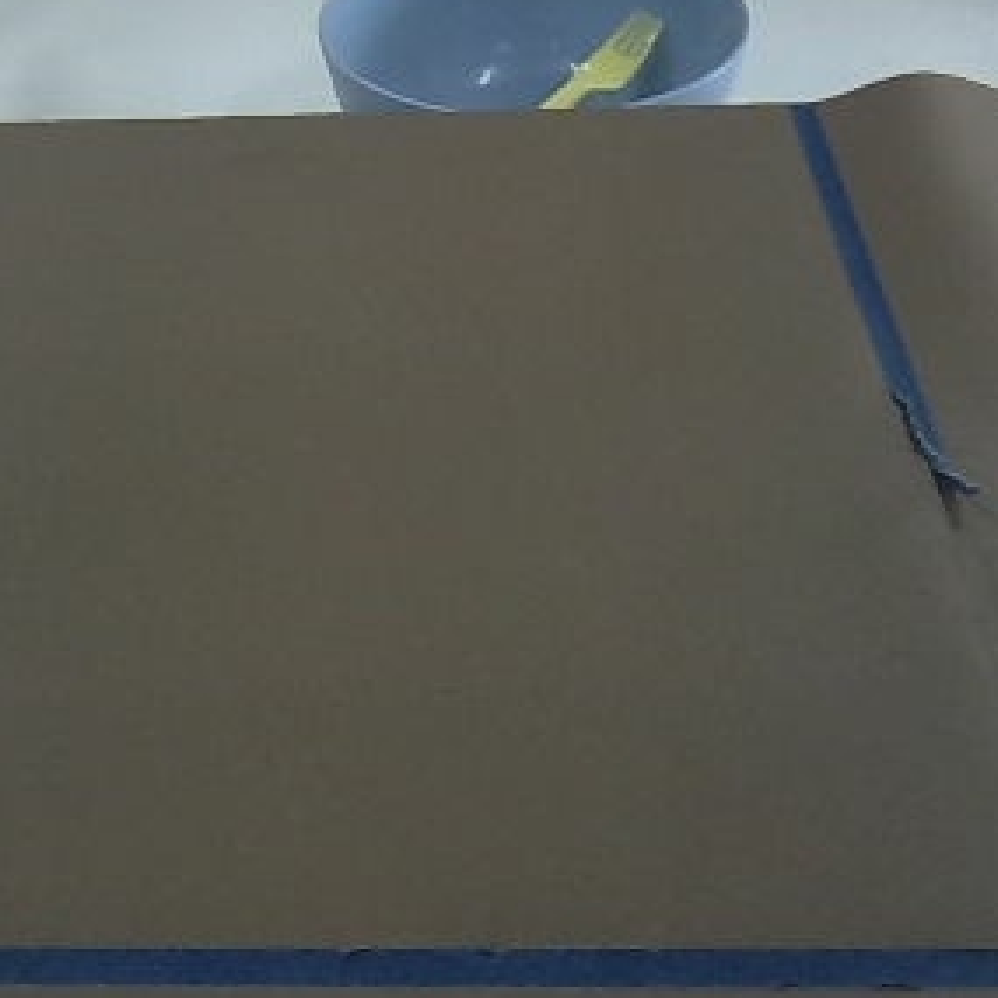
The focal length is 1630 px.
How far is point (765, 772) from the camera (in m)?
0.40
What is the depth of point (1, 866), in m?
0.38
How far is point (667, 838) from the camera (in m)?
0.38
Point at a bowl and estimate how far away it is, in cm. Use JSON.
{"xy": [456, 26], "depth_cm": 80.5}
